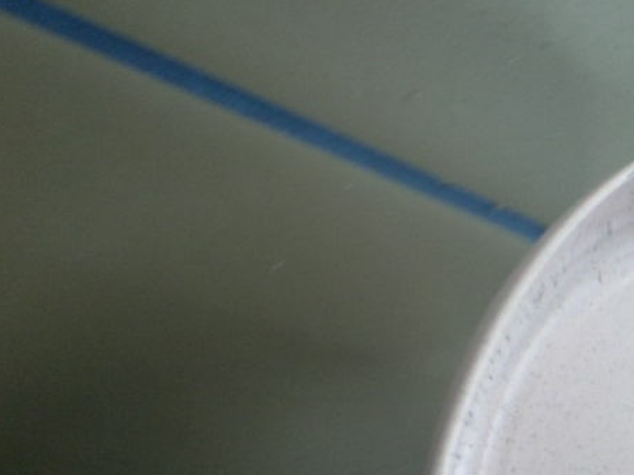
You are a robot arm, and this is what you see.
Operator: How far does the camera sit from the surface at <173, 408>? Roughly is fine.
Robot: Estimated at 28 cm.
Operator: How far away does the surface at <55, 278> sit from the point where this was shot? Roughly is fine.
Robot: I'd say 26 cm.
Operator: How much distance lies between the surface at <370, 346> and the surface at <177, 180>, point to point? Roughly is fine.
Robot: My estimate is 11 cm.
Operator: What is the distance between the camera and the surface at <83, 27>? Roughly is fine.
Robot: It's 25 cm away.
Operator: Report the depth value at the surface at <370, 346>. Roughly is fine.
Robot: 30 cm.
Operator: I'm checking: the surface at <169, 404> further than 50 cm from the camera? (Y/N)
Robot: N.
